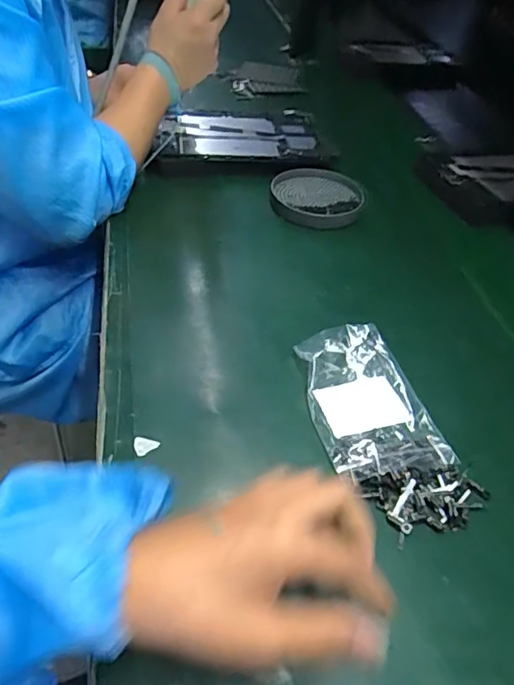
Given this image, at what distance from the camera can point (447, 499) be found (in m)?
0.387

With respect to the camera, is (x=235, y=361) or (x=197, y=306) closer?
(x=235, y=361)

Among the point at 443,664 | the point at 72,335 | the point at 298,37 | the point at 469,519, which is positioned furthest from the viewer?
the point at 298,37

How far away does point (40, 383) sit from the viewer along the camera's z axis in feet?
2.579

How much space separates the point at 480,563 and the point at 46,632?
27.6 cm

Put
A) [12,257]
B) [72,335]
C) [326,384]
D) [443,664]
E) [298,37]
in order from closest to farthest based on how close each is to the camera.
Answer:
[443,664], [326,384], [12,257], [72,335], [298,37]

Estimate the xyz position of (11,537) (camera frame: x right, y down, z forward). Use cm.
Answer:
(-11.5, 9.2, 25.1)

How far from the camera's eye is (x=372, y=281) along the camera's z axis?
21.99 inches

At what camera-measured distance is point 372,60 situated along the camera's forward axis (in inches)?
43.67

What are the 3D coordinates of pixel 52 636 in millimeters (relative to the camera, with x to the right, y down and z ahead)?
(-90, 128, 233)

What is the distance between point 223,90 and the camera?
3.157ft

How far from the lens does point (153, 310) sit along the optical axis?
527 mm

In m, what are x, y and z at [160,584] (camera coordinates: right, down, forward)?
(-0.045, 0.112, 0.246)

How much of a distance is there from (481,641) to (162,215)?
527 millimetres

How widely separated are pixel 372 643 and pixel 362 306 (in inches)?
12.97

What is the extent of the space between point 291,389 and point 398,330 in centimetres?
13.4

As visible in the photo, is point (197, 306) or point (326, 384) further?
point (197, 306)

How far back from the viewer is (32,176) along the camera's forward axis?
1.717ft

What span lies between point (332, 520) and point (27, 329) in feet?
1.920

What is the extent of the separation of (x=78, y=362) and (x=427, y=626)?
0.591 meters

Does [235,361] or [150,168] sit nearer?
[235,361]

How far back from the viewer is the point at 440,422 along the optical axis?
443 mm

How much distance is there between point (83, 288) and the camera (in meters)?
0.749
